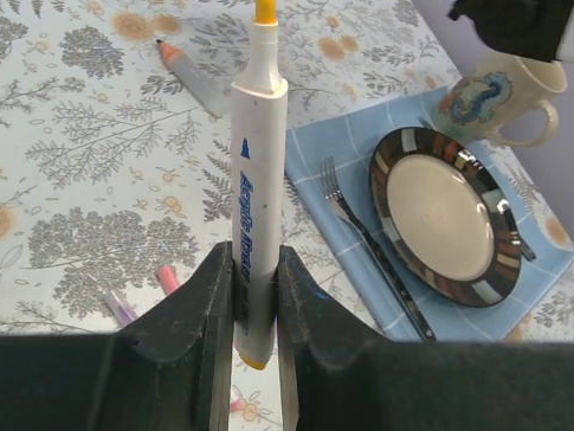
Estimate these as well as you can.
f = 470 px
Between the whitish pen at 257,182 and the dark-rimmed plate at 440,212, the one closer to the camera is the whitish pen.
Of the fork at 369,236 and the mug at 494,101, the camera is closer to the fork.
The whitish pen at 257,182 lies at a distance from the dark-rimmed plate at 440,212 of about 48.6 centimetres.
The estimated depth of the point at 546,333 from the camera is 57.6 centimetres.
The photo places the point at 52,313 at a depth of 32.2 centimetres.
The segment joining the mug at 494,101 and the fork at 369,236 has a length of 24.6 centimetres.
Between the point at 552,135 and the point at 259,306, the distance is 54.6 centimetres.
